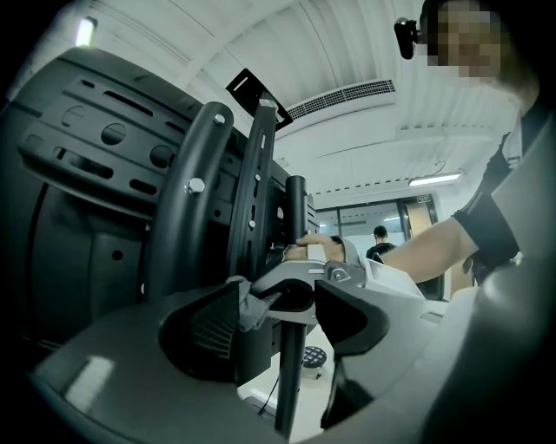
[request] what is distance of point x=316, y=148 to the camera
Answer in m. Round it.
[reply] Roughly 1.52 meters.
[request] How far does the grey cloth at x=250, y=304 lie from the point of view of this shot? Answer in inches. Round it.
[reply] Roughly 4 inches.
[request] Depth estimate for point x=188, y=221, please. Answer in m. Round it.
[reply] Roughly 0.10 meters.
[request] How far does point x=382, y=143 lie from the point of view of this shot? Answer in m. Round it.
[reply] Roughly 1.29 meters.
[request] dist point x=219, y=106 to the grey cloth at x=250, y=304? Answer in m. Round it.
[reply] Roughly 0.23 meters.
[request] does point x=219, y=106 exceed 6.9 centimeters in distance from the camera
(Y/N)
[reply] Y.
